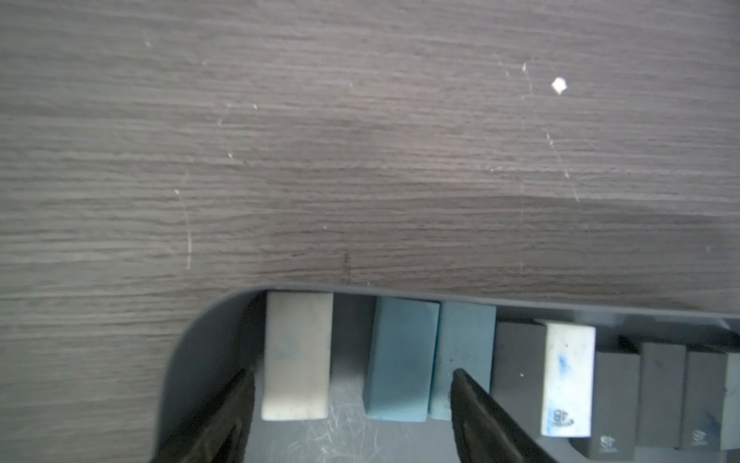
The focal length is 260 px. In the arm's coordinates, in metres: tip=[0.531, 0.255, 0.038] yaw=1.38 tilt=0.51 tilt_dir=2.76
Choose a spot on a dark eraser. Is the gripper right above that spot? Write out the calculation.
Dark eraser: pixel (610, 444)
Going straight down, the gripper lands at: (356, 362)
Error right in the image ≈ 0.113 m
Error up in the image ≈ -0.035 m
Image right, in the arm's axes = (cos(yaw), sin(yaw)) = (cos(1.38), sin(1.38)) = (0.190, 0.982)
Image up, in the arm's axes = (-sin(yaw), cos(yaw)) = (-0.982, 0.190)
Move = error right × image right + error up × image up = 0.113 × (0.190, 0.982) + (-0.035) × (-0.982, 0.190) = (0.056, 0.104) m
Goal = tip + move = (0.531, 0.255) + (0.056, 0.104) = (0.587, 0.359) m
Length of the move = √(0.056² + 0.104²) = 0.118 m
Lined up (within 0.02 m)? 0.118 ≥ 0.02, so no
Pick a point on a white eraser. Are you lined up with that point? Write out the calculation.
White eraser: pixel (283, 332)
Going straight down, the gripper lands at: (356, 362)
Error right in the image ≈ -0.029 m
Error up in the image ≈ 0.017 m
Image right, in the arm's axes = (cos(yaw), sin(yaw)) = (cos(1.38), sin(1.38)) = (0.190, 0.982)
Image up, in the arm's axes = (-sin(yaw), cos(yaw)) = (-0.982, 0.190)
Move = error right × image right + error up × image up = -0.029 × (0.190, 0.982) + 0.017 × (-0.982, 0.190) = (-0.022, -0.025) m
Goal = tip + move = (0.531, 0.255) + (-0.022, -0.025) = (0.509, 0.230) m
Length of the move = √((-0.022)² + (-0.025)²) = 0.033 m
Lined up (within 0.02 m)? 0.033 ≥ 0.02, so no
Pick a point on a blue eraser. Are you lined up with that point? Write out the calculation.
Blue eraser: pixel (404, 328)
Going straight down, the gripper lands at: (356, 362)
Error right in the image ≈ 0.018 m
Error up in the image ≈ 0.016 m
Image right, in the arm's axes = (cos(yaw), sin(yaw)) = (cos(1.38), sin(1.38)) = (0.190, 0.982)
Image up, in the arm's axes = (-sin(yaw), cos(yaw)) = (-0.982, 0.190)
Move = error right × image right + error up × image up = 0.018 × (0.190, 0.982) + 0.016 × (-0.982, 0.190) = (-0.012, 0.021) m
Goal = tip + move = (0.531, 0.255) + (-0.012, 0.021) = (0.519, 0.276) m
Length of the move = √((-0.012)² + 0.021²) = 0.024 m
Lined up (within 0.02 m)? 0.024 ≥ 0.02, so no
